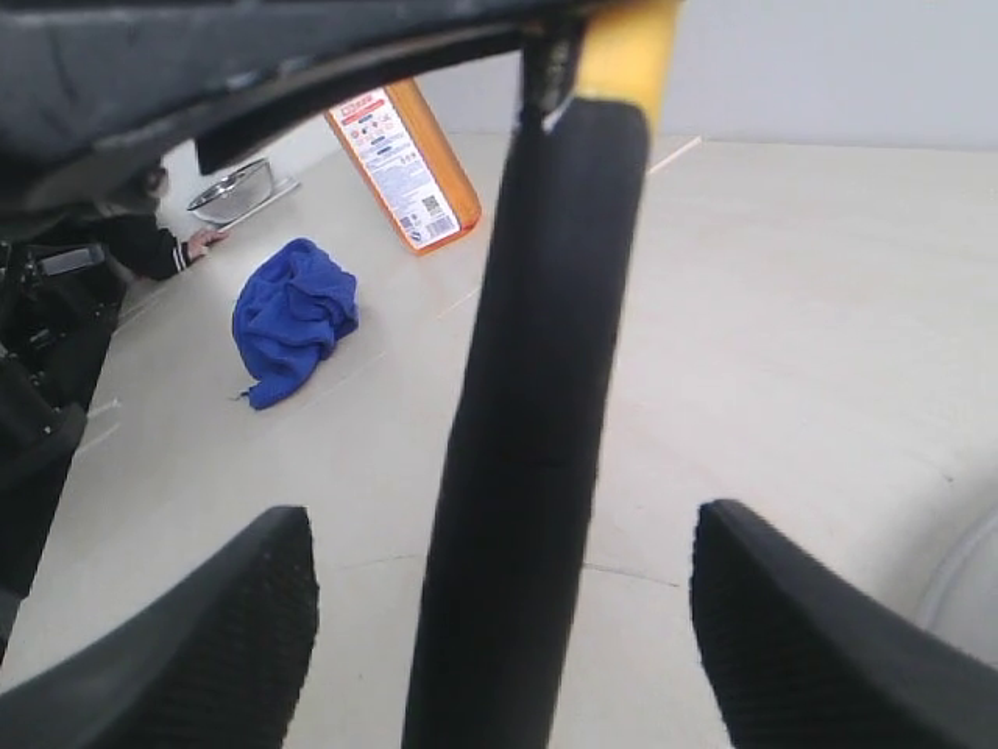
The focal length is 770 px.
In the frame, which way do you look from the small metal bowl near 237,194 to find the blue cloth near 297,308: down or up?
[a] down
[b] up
[a]
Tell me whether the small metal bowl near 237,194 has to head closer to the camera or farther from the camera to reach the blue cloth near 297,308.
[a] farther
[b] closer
[b]
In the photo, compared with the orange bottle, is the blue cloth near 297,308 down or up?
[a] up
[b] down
[b]
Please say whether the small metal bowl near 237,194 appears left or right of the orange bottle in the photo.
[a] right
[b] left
[b]
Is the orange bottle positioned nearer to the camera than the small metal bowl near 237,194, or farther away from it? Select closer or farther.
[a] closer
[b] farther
[a]
